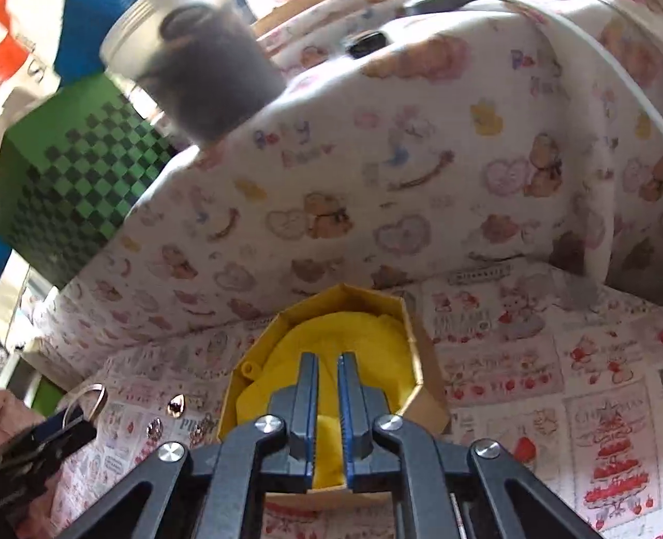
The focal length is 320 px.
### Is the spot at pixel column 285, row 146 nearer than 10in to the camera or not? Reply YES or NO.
YES.

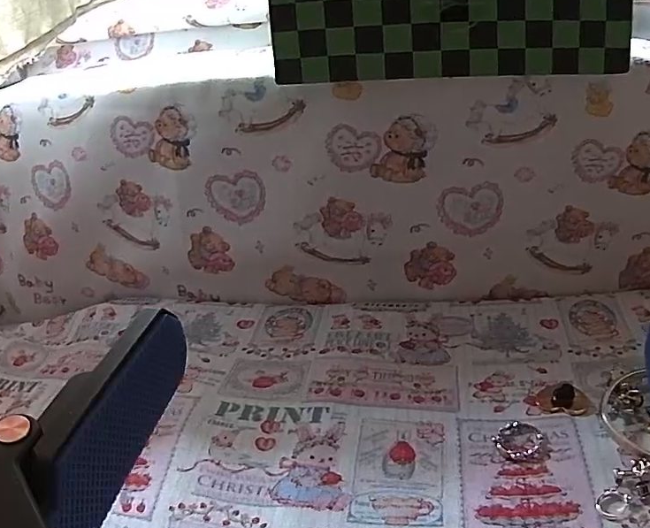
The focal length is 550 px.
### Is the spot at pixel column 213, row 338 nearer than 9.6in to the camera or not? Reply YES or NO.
NO.

